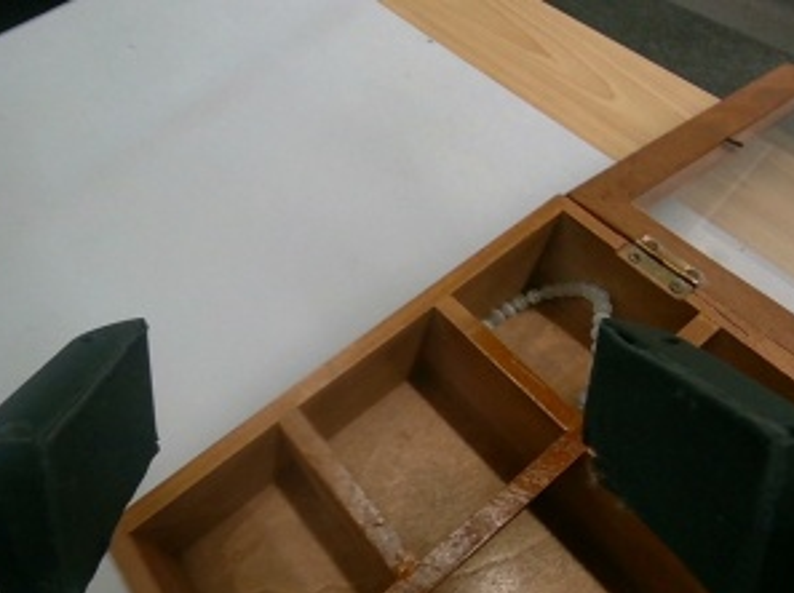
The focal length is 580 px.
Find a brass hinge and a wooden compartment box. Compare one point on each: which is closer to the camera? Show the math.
Brass hinge: at (658, 263), depth ≈ 19.5 cm
Wooden compartment box: at (415, 431), depth ≈ 22.2 cm
Depths: 19.5 < 22.2
Closer to the camera: brass hinge
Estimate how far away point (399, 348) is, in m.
0.202
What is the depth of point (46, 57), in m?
0.363
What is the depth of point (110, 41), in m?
0.366
